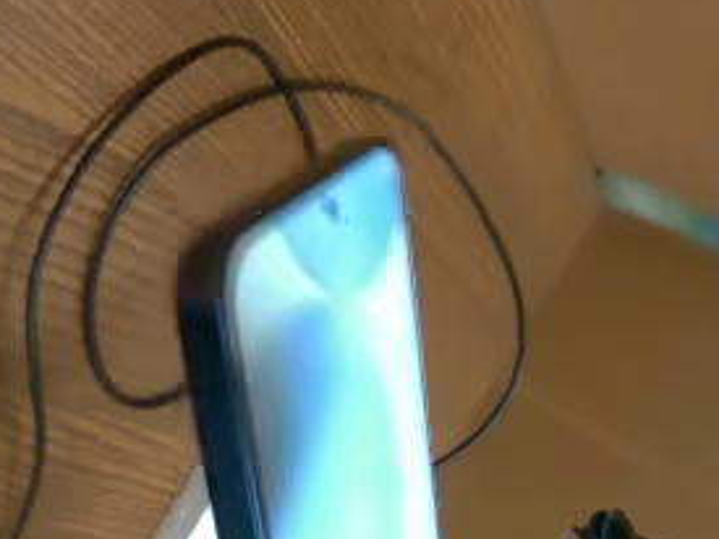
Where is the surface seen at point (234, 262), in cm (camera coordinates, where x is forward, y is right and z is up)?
(10.2, -1.5, 0.1)

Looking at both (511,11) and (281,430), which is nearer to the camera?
(281,430)

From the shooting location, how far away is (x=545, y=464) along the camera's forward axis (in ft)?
2.829

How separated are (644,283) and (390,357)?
0.781m

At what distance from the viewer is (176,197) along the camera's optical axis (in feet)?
1.359

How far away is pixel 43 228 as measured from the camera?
354mm

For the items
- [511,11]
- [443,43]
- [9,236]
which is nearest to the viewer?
[9,236]

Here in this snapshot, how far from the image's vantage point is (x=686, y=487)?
0.814 meters

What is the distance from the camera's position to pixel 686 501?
31.91 inches

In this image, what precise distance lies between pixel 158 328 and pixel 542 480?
1.708 feet

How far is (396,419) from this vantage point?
152 mm

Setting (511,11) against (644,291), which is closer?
(511,11)

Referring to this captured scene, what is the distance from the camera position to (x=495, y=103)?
647mm

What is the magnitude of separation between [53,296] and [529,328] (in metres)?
0.620

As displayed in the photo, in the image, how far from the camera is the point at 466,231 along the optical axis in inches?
27.69

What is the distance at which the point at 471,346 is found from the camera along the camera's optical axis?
825 mm

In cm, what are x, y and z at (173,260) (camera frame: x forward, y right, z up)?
(43.3, -9.7, 0.5)

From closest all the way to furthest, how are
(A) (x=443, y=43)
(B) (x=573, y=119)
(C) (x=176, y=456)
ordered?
(C) (x=176, y=456) < (A) (x=443, y=43) < (B) (x=573, y=119)

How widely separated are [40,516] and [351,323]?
36.7 centimetres

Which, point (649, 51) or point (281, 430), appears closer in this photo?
point (281, 430)

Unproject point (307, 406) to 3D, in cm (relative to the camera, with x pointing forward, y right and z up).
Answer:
(12.0, -0.8, -1.9)

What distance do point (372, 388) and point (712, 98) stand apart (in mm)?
566

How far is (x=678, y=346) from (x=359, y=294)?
0.776 m
